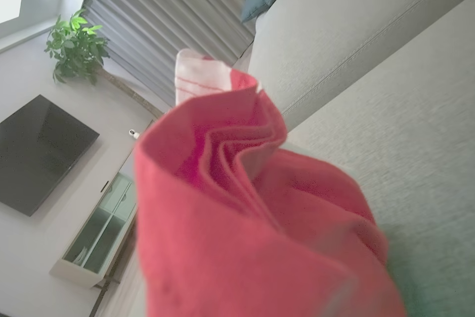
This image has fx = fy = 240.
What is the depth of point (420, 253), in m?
0.127
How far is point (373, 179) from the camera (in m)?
0.175
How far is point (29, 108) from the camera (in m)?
2.433
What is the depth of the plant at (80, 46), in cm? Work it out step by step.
True span ≈ 69.0 cm
Opposite edges: (46, 44), (105, 48)
Span in pixels = √((105 - 46)² + (48 - 44)²) = 59 px
Distance from the camera = focal length × true span / span in pixels = 240 × 69.0 / 59 = 280.7 cm
